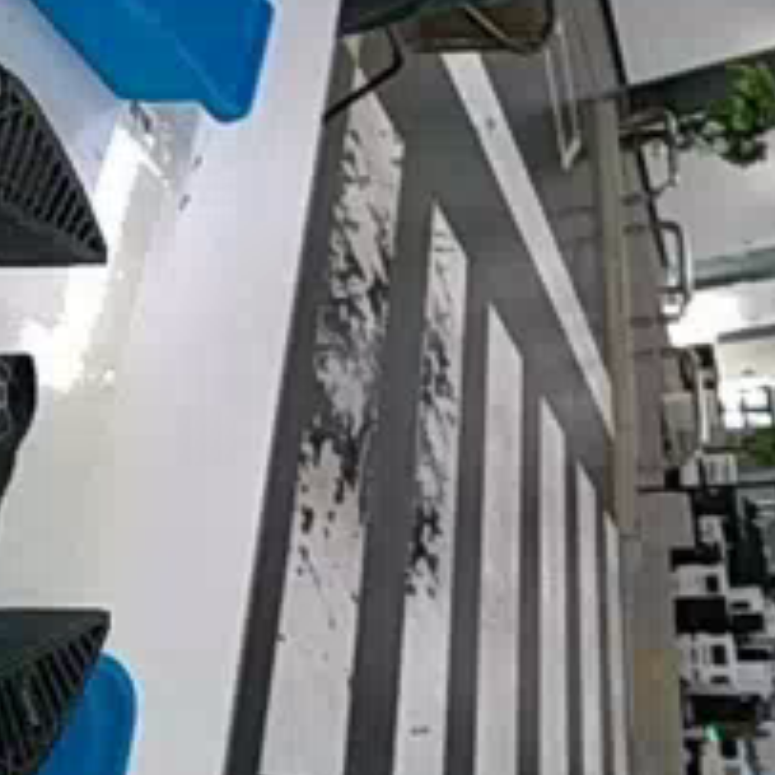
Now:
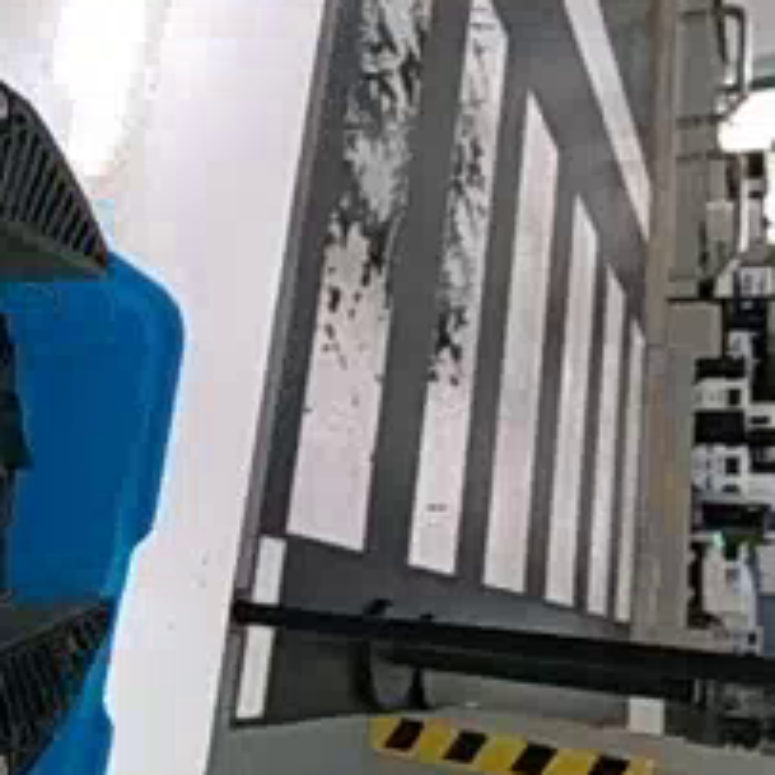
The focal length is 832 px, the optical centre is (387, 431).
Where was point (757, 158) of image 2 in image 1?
[706, 351]
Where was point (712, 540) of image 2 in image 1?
[706, 735]
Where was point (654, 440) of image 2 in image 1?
[637, 633]
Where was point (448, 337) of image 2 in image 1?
[423, 548]
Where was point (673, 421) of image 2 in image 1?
[655, 612]
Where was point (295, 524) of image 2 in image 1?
[269, 767]
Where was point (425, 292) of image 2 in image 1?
[399, 504]
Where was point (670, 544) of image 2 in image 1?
[663, 742]
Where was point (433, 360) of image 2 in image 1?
[409, 572]
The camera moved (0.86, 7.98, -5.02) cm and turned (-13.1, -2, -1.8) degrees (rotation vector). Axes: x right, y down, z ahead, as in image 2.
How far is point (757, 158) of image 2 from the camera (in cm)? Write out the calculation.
Match in image 1: (706, 351)
Lens distortion: small
Corrected for the turn = (706, 351) rotated by (13.1, 2, 1.8) degrees = (762, 160)
Shift in x = 762 - 757 = 5 px, too small to triangulate
Depth ≈ 983.8 cm
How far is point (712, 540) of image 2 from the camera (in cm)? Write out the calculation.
Match in image 1: (706, 735)
Lens distortion: small
Corrected for the turn = (706, 735) rotated by (13.1, 2, 1.8) degrees = (715, 545)
Shift in y = 545 - 540 = 5 px, too small to triangulate
Depth ≈ 866.3 cm
